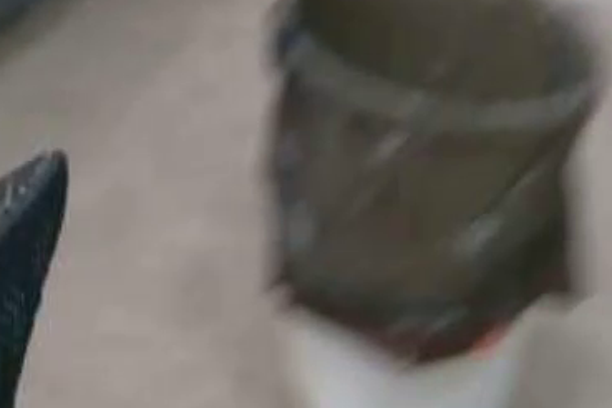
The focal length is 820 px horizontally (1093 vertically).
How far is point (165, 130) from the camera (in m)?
1.01
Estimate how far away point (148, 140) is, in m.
0.99
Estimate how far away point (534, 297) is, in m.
0.62
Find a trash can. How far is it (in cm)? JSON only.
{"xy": [385, 143], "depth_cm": 53.0}
